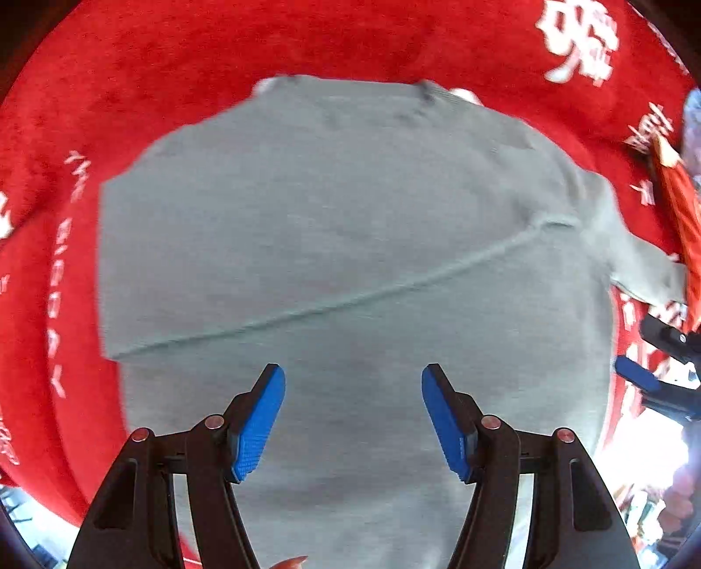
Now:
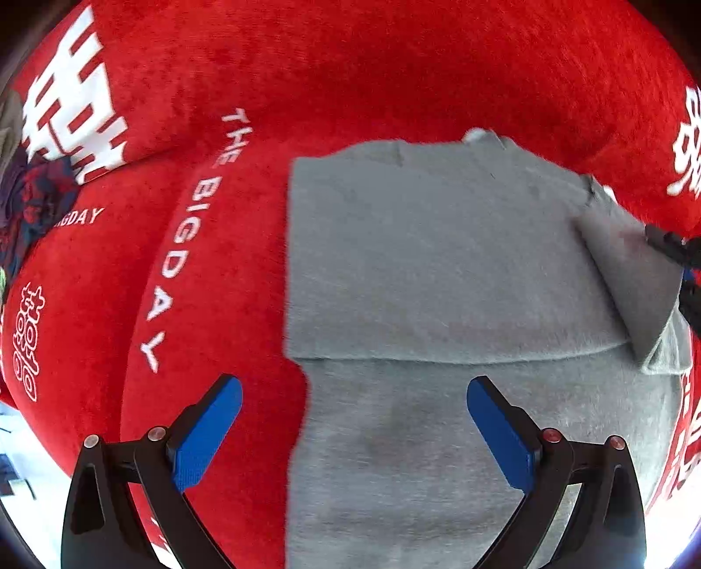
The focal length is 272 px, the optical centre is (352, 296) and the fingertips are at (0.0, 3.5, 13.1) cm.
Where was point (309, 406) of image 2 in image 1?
[123, 396]
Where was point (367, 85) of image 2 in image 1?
[150, 88]
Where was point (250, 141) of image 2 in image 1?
[89, 173]
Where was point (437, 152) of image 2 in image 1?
[221, 122]
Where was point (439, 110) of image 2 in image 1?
[220, 77]
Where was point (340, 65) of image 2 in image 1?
[121, 84]
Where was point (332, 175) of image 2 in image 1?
[124, 189]
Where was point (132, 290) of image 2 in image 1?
[39, 337]
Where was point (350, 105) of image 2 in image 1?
[145, 111]
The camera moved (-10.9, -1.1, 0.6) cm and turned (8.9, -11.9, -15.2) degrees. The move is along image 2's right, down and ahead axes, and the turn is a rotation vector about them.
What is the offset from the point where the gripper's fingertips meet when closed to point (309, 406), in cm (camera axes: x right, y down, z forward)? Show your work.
Same point in image 1: (123, 396)
Lens distortion: too large to triangulate
Estimated depth ≈ 13.8 cm
Right of the camera ≈ -2.3 cm
Down from the camera ≈ 6.0 cm
From the fingertips = (right, down, depth) − fingertips = (-2.3, 6.0, 13.8) − (0.0, 3.5, 13.1) = (-2.3, 2.5, 0.7) cm
Would closing now pinch that exact spot? no
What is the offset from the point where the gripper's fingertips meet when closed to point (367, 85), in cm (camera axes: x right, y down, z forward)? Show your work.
Same point in image 1: (150, 88)
Lens distortion: too large to triangulate
Estimated depth ≈ 18.7 cm
Right of the camera ≈ 1.3 cm
Down from the camera ≈ -18.8 cm
From the fingertips = (right, down, depth) − fingertips = (1.3, -18.8, 18.7) − (0.0, 3.5, 13.1) = (1.3, -22.3, 5.6) cm
Would closing now pinch that exact spot? no
